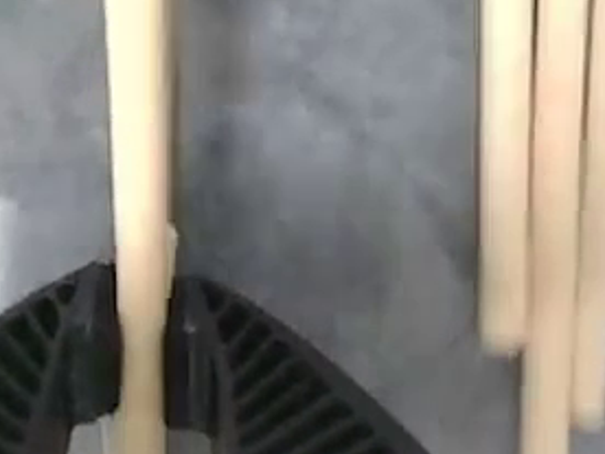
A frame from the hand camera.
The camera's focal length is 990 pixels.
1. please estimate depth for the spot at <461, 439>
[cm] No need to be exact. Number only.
14
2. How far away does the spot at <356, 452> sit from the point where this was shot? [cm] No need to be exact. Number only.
10
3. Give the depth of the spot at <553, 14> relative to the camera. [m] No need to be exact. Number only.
0.12
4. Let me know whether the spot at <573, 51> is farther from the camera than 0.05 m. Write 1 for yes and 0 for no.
1
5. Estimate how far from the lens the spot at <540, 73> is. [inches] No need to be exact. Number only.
5
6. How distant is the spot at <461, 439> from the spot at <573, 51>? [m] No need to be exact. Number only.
0.05
